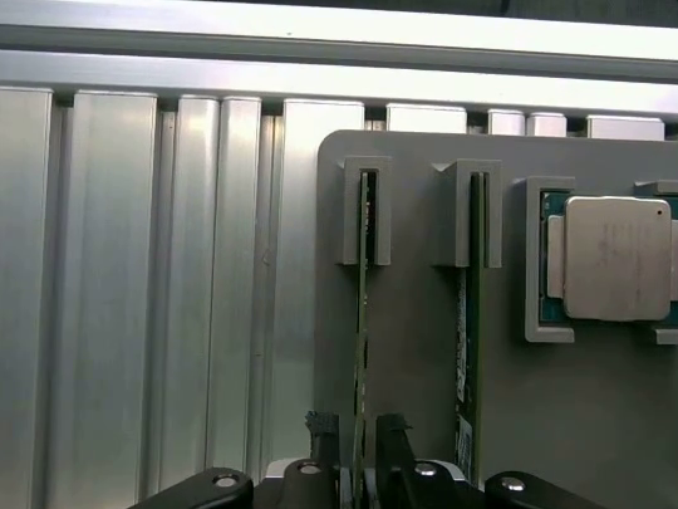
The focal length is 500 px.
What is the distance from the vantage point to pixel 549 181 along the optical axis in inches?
6.85

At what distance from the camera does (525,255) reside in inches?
6.92

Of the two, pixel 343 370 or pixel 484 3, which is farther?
pixel 484 3

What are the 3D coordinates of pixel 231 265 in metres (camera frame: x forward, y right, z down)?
(0.186, -0.041, 0.004)

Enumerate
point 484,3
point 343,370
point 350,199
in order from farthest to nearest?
point 484,3 → point 343,370 → point 350,199

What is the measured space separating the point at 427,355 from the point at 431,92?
0.329 feet

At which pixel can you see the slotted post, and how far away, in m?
(365, 214), 0.159 m

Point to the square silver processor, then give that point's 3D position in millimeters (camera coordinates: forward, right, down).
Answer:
(618, 257), at (172, 97, 1)

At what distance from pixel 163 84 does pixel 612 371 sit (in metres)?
0.200

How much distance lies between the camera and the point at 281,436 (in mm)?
184

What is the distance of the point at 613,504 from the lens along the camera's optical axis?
0.185 metres

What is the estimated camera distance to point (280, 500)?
0.095 metres

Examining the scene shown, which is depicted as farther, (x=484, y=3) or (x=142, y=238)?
(x=484, y=3)

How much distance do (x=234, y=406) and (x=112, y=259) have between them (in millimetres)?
72

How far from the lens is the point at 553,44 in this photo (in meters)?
0.194

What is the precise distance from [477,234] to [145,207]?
0.396 ft

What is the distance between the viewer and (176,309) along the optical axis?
0.185 m

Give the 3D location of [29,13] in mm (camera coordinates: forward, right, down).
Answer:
(183, -118, -92)

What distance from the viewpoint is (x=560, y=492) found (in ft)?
0.328

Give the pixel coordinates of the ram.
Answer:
(363, 302)
